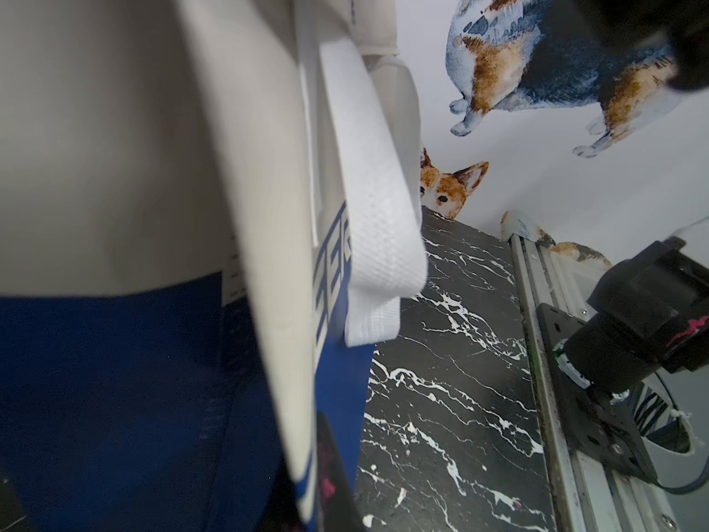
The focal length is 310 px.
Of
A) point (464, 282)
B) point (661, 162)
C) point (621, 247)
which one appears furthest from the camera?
point (621, 247)

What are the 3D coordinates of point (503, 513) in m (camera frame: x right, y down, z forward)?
(0.110, 0.174, 0.254)

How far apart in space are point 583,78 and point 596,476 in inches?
19.47

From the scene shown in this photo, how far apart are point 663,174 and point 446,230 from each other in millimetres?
318

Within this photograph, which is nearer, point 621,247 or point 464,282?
point 464,282

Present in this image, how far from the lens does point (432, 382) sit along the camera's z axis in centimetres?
31.9

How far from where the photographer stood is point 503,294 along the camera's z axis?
482 millimetres

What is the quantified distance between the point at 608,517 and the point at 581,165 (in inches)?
18.70

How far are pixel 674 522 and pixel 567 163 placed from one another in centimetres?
45.6

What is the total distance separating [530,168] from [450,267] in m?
0.25

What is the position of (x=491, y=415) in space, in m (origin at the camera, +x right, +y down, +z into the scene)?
(0.127, 0.133, 0.316)

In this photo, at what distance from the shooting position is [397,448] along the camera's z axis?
25.8 cm

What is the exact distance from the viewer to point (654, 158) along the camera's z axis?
1.739 feet

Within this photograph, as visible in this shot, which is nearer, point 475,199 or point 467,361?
point 467,361

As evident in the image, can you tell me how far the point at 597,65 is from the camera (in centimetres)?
49.2

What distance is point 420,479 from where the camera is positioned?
248 millimetres

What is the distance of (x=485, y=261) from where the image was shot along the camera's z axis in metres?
0.54

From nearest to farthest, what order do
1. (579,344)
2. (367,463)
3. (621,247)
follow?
(367,463)
(579,344)
(621,247)

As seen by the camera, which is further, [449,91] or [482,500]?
[449,91]

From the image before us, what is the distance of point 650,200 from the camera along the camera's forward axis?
0.56m

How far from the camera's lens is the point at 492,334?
0.41 m

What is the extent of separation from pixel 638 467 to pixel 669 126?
0.45 m

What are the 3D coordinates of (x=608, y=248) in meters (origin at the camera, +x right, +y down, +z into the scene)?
(0.445, -0.031, 0.614)
